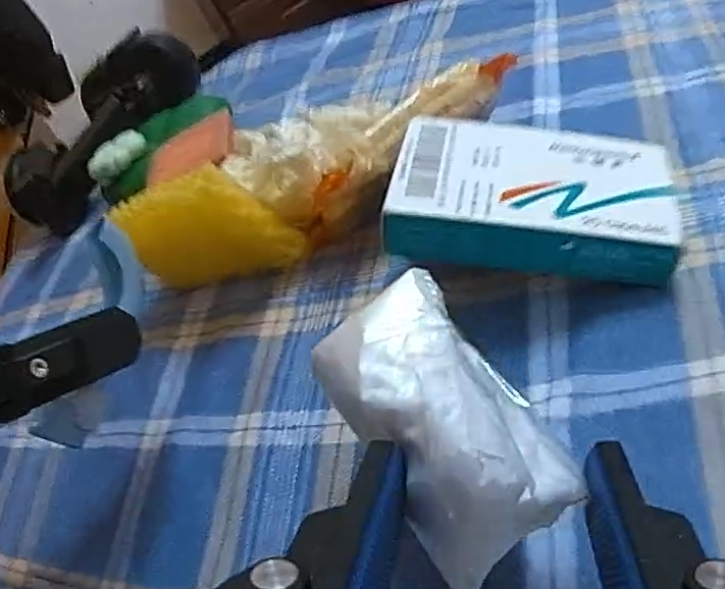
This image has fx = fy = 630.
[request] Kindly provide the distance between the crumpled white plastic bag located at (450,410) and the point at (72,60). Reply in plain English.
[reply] As the crow flies, the crumpled white plastic bag located at (450,410) to the point at (72,60) is 208.7 cm.
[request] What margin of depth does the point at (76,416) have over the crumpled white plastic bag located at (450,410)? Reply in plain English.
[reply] With the crumpled white plastic bag located at (450,410) set to zero depth, the point at (76,416) sits at 6.2 cm.
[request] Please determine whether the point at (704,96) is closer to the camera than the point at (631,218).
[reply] Nope.
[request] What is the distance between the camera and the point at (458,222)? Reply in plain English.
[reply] The point at (458,222) sits 17.6 cm from the camera.
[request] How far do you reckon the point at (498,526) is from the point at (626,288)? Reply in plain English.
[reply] The distance separating the point at (498,526) and the point at (626,288) is roughly 10.4 cm.
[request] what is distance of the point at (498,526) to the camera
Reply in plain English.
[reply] In this image, the depth of the point at (498,526) is roughly 10.7 cm.
